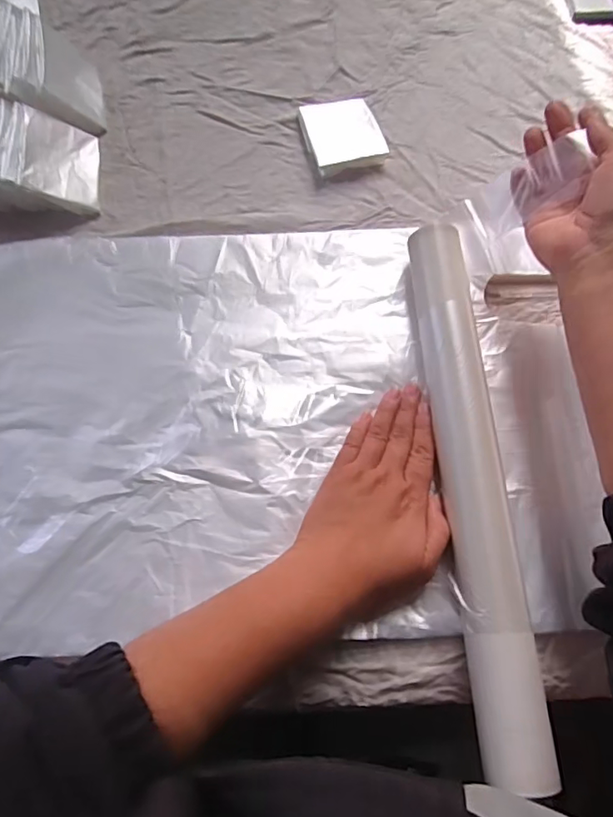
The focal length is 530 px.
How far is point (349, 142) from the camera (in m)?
0.481
